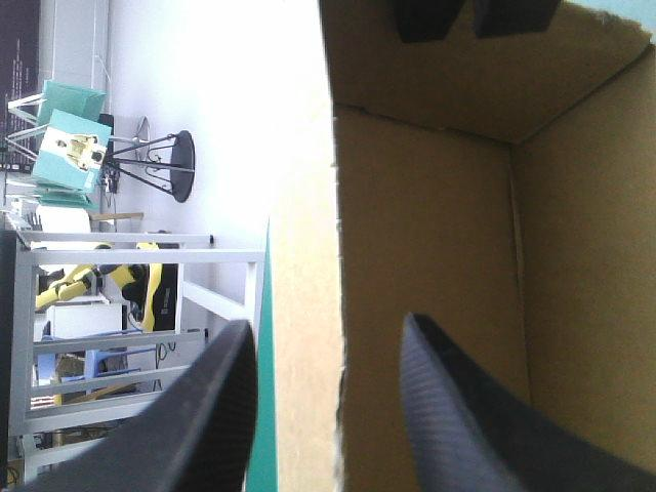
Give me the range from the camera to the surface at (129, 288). 3.27 m.
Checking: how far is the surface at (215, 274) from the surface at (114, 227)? 1.80 m.
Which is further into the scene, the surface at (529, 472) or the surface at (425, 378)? The surface at (425, 378).
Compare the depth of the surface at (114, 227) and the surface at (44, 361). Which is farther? The surface at (114, 227).
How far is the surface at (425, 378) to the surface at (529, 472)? 0.03 m.
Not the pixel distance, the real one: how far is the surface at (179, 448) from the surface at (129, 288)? 3.46 m.
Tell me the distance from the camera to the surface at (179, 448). 0.07 m.
